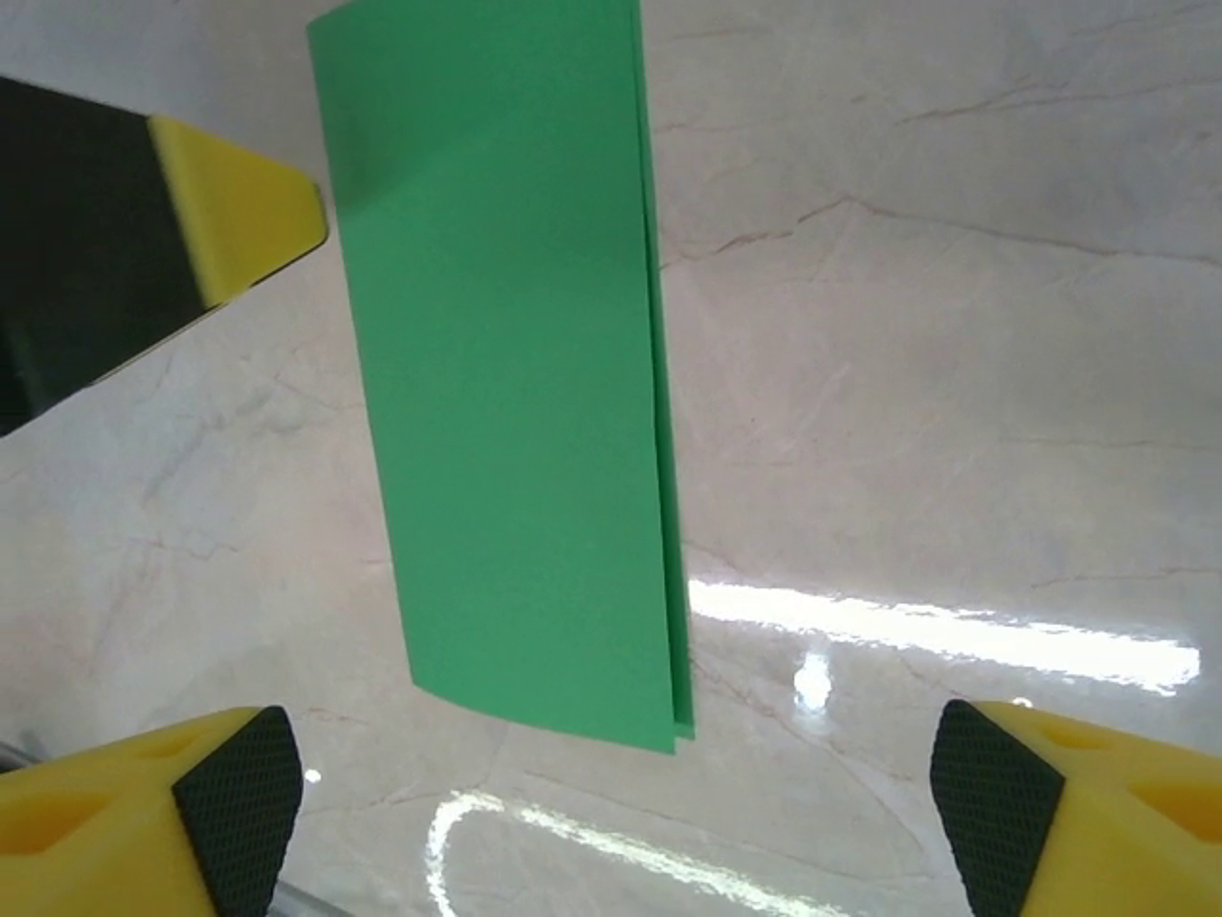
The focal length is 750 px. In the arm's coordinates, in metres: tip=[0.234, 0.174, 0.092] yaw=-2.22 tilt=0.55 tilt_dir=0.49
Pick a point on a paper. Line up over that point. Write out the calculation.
Paper: at (516, 362)
Going straight down, the gripper lands at: (801, 538)
Gap right in the image ≈ -0.075 m
Gap up in the image ≈ 0.036 m
Image right, in the arm's axes = (cos(yaw), sin(yaw)) = (cos(-2.22), sin(-2.22)) = (-0.605, -0.797)
Image up, in the arm's axes = (-sin(yaw), cos(yaw)) = (0.797, -0.605)
Move = gap right · image right + gap up · image up = -0.075 · (-0.605, -0.797) + 0.036 · (0.797, -0.605) = (0.074, 0.038) m
New position = tip + move = (0.234, 0.174) + (0.074, 0.038) = (0.308, 0.212) m
Length of the move = √(0.074² + 0.038²) = 0.083 m
Lined up before the move (within 0.02 m)? 0.083 ≥ 0.02, so no
